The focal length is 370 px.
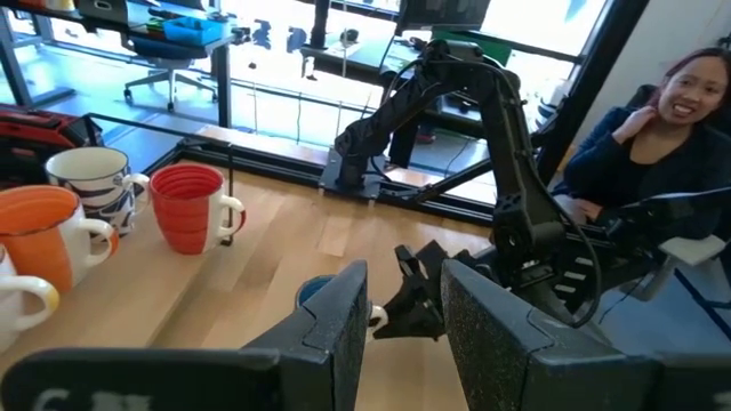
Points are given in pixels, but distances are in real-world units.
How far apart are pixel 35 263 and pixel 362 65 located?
0.97 m

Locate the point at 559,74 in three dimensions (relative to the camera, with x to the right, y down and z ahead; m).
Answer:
(1.707, -1.209, 3.295)

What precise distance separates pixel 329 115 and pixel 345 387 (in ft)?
9.97

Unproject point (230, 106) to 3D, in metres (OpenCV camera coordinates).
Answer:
(-0.903, -0.668, 2.397)

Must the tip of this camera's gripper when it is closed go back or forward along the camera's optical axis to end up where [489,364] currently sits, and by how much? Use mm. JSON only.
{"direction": "back", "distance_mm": 36}

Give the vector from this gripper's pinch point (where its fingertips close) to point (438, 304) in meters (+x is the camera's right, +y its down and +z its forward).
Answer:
(0.074, 0.096, 0.340)

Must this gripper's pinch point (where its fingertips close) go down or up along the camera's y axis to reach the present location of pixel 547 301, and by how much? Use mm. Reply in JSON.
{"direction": "down", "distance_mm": 87}

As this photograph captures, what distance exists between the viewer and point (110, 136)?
233.2cm

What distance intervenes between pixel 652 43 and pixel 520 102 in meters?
2.85

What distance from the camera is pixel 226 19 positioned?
206.5 centimetres

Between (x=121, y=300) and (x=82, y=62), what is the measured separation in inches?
150.81

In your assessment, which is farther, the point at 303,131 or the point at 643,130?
the point at 303,131

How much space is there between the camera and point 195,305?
0.50 meters

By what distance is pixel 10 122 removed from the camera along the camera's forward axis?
1.57 metres

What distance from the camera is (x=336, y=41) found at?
4.084 ft

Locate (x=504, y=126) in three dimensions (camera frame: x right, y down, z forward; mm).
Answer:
(158, -97, 432)

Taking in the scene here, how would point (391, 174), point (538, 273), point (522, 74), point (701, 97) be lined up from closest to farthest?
point (538, 273), point (391, 174), point (701, 97), point (522, 74)

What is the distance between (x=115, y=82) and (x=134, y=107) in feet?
1.69

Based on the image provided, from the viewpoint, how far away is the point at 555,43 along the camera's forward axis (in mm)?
3200

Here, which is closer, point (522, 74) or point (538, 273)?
point (538, 273)

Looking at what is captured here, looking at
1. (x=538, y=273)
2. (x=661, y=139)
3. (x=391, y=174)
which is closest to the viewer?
(x=538, y=273)

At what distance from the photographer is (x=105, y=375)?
0.04 meters

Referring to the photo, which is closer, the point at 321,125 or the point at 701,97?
the point at 701,97

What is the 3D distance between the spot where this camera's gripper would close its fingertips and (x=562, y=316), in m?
0.38

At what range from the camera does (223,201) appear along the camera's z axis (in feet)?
1.58

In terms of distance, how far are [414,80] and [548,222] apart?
287mm

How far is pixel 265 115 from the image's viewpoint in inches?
107.30
